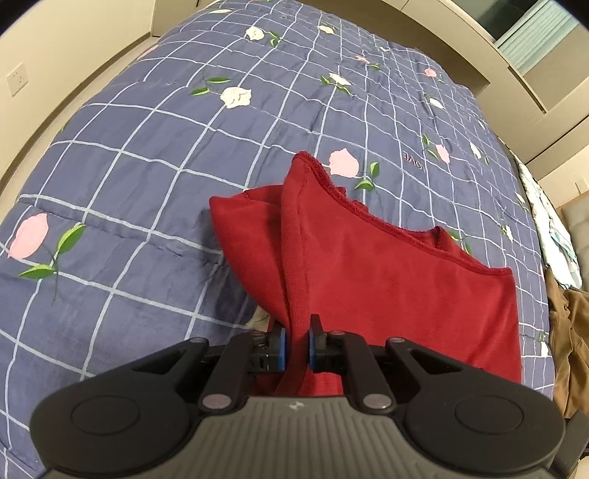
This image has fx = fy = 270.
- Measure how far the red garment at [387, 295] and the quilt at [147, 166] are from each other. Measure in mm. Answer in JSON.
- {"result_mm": 261}
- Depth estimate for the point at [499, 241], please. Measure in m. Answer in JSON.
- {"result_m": 0.425}
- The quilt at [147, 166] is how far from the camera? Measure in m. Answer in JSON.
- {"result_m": 0.225}
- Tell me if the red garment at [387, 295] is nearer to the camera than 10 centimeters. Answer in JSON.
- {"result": false}
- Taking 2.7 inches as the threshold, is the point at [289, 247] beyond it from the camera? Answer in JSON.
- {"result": true}
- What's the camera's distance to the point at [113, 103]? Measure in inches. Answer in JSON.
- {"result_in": 9.2}
